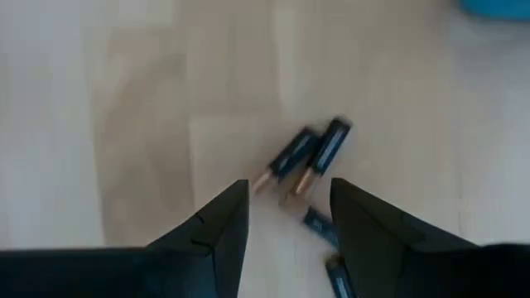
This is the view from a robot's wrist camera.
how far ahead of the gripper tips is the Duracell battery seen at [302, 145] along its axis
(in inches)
I'd say 1.2 in.
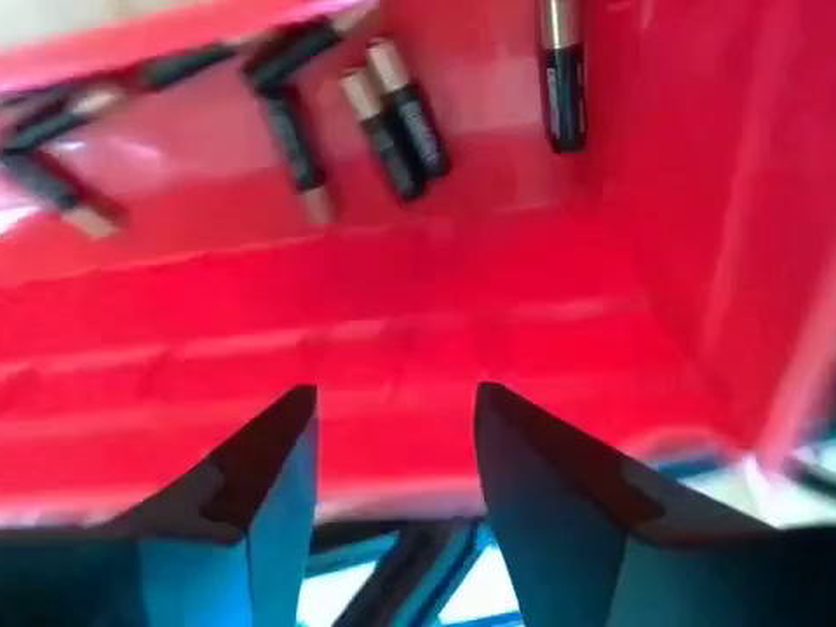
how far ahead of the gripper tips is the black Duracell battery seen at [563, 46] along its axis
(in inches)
I'd say 2.6 in.
